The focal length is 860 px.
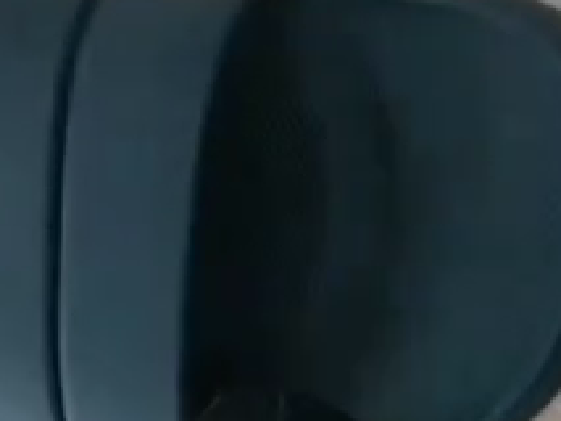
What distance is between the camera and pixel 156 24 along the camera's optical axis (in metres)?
0.132

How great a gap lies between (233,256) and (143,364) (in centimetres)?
2.3

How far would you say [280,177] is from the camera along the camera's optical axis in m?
0.139

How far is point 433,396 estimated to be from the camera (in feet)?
0.479

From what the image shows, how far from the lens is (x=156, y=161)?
0.130 metres

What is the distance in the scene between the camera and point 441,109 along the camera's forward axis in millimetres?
137

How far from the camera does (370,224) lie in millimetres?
144

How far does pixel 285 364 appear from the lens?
148mm

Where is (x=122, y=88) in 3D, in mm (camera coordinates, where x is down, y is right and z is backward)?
(-19, -24, -131)

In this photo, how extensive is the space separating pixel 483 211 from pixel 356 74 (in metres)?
0.029

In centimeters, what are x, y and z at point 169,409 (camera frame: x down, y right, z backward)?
(3.3, -1.8, -13.7)

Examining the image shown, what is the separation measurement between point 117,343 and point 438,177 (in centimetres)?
5.8

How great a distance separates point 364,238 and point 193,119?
3.6cm

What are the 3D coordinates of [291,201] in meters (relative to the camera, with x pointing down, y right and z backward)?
(-0.001, 0.001, -0.141)

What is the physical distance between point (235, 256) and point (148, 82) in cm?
3.1

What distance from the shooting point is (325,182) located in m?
0.142

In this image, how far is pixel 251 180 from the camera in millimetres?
136

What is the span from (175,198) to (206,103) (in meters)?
0.015
